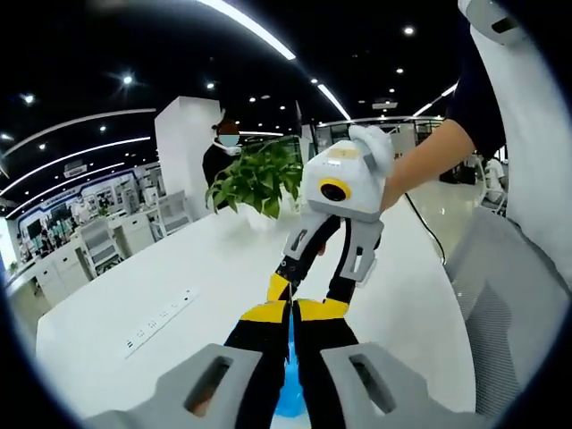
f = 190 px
**What's the camera depth reading for the surface at column 272, row 228 in cm?**
77.3 cm

**What's the camera depth reading for the surface at column 241, row 255 in cm?**
58.4 cm

**What's the camera depth reading for the surface at column 163, row 323 in cm?**
29.4 cm

**What's the camera depth reading for the surface at column 391, row 233 in cm?**
54.5 cm

**What's the camera depth reading for the surface at column 147, row 272 in cm?**
52.2 cm

**What's the camera depth reading for the surface at column 202, row 140 in cm?**
292.1 cm

